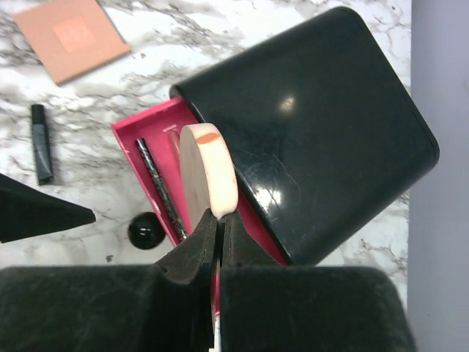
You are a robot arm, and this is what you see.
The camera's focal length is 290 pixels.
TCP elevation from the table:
24.8 centimetres.
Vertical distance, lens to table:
39.5 centimetres.
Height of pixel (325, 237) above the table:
18.5 centimetres.
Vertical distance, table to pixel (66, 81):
0.0 centimetres.
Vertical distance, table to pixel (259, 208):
18.5 centimetres.
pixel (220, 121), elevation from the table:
18.6 centimetres.
